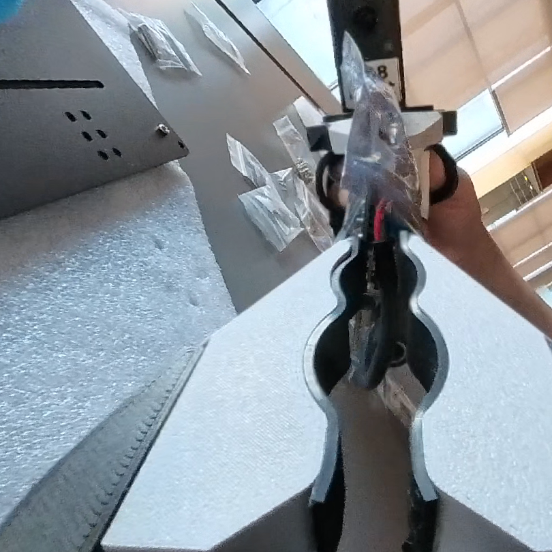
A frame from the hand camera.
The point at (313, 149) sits 32.5 centimetres from the camera.
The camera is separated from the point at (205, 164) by 31.5 centimetres.
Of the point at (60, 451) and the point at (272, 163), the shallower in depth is the point at (60, 451).
